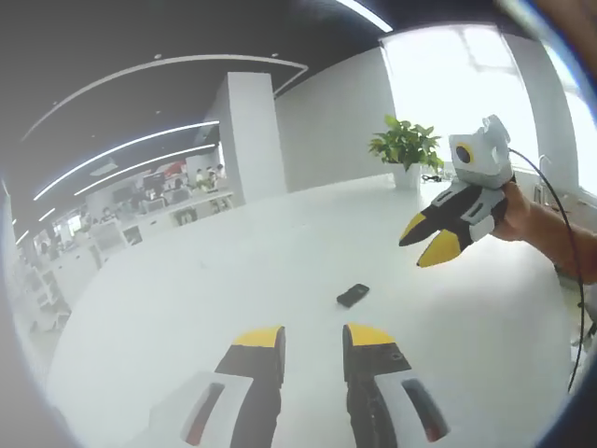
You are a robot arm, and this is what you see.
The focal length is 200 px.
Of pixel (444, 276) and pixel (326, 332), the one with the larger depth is pixel (444, 276).
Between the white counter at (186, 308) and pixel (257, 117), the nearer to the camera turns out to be the white counter at (186, 308).
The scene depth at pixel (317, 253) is 0.36 meters.
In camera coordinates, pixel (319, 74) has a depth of 2.25 meters.
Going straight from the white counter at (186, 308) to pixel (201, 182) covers 4.86 meters.
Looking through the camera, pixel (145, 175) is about 3.52 meters away.
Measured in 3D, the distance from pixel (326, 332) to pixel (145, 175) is 5.43 meters.
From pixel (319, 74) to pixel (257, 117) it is 1.15 meters.
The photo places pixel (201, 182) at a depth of 4.24 meters.
